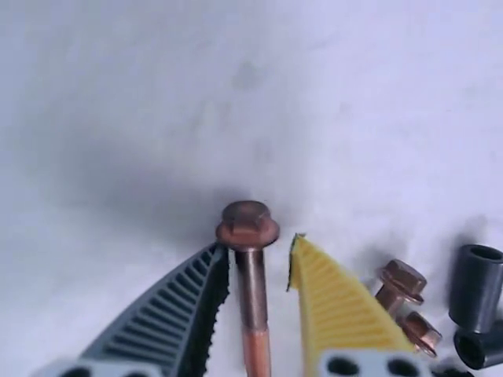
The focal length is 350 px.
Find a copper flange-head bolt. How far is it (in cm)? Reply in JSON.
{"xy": [404, 284], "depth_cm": 13.7}
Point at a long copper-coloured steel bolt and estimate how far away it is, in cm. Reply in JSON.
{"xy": [247, 229], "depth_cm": 10.9}
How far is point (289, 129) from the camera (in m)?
0.13
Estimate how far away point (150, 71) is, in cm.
10.8
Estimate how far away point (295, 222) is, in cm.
13.7
